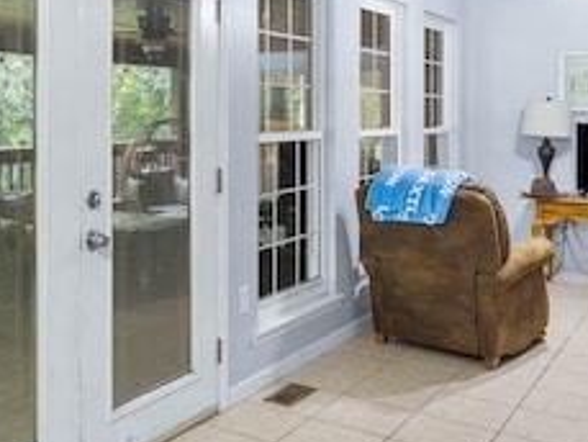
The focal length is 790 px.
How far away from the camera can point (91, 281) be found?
8.94ft

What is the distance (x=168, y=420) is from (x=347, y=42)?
2405mm

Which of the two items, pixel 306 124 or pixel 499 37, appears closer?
pixel 306 124

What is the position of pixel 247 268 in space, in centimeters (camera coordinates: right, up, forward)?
(-24, -21, 373)

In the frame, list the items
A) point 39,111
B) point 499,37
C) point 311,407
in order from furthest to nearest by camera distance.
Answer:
point 499,37 > point 311,407 > point 39,111

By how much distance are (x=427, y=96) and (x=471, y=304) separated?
7.74 feet

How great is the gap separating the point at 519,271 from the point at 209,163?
190 cm

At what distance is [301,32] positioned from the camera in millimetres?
4315

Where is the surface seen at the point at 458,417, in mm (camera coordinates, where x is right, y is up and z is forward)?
(665, -831, 3734)

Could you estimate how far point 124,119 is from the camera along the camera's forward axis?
2.86 meters

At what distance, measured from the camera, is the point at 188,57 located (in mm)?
3180

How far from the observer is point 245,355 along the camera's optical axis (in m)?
3.76

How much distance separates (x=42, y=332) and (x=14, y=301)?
149 mm

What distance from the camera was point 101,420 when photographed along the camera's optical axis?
9.32 ft

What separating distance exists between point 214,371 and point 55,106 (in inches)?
59.5

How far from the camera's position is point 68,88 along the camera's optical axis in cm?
253

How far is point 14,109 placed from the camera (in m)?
2.37

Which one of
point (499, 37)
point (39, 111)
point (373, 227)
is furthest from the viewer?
point (499, 37)

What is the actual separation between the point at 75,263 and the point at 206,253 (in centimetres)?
82

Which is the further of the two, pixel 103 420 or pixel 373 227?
pixel 373 227

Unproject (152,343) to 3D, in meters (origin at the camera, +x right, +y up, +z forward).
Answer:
(-0.57, -0.48, 3.13)

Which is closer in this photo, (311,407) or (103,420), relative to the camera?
(103,420)

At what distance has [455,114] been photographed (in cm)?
677
